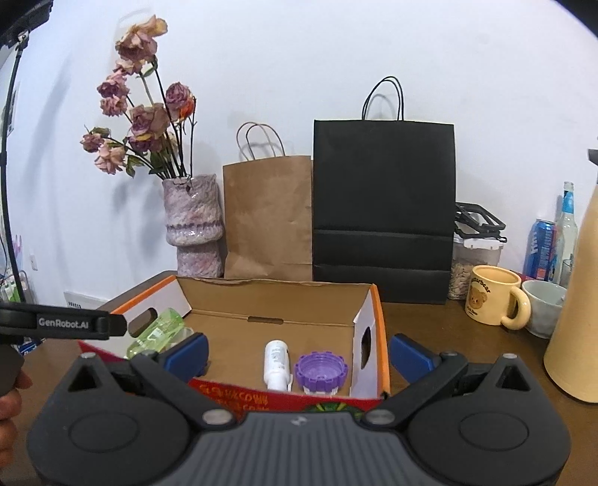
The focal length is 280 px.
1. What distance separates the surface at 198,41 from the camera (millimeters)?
507mm
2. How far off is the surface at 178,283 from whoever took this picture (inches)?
17.4in
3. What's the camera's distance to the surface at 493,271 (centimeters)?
41.9cm
